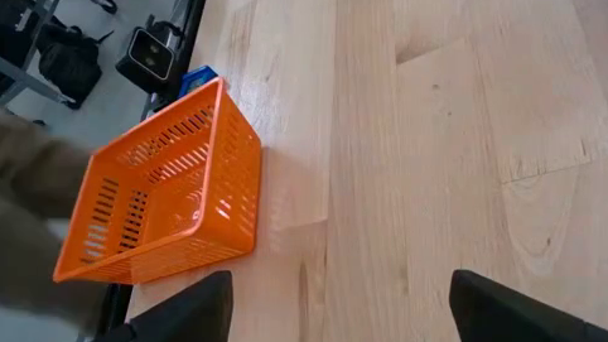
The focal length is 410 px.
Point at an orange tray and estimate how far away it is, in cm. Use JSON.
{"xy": [165, 208], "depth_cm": 33.3}
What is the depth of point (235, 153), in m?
0.248
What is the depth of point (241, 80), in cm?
34.6
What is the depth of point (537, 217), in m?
0.166
